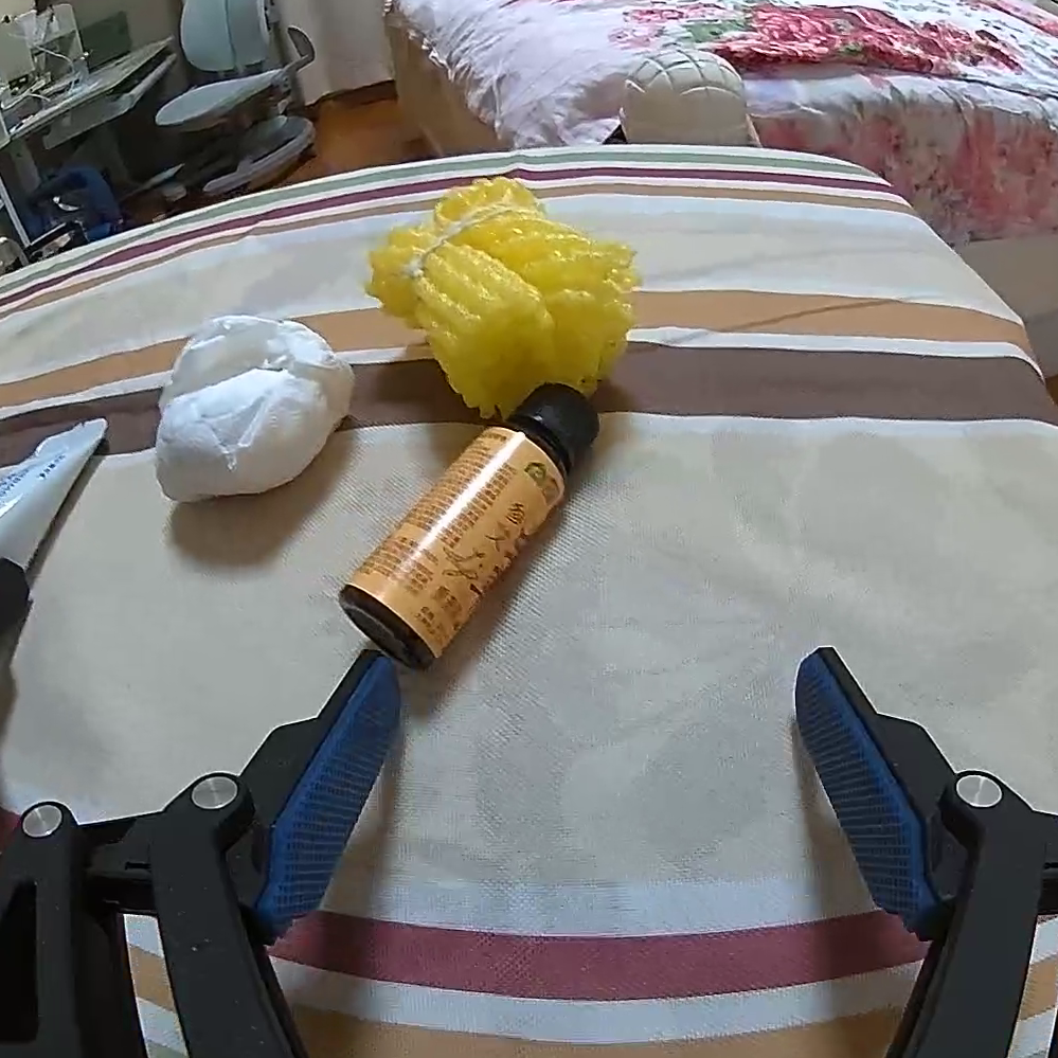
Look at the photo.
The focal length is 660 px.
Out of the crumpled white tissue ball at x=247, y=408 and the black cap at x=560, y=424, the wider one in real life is the crumpled white tissue ball.
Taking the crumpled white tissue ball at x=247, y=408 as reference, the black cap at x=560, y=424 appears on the right side in the photo.
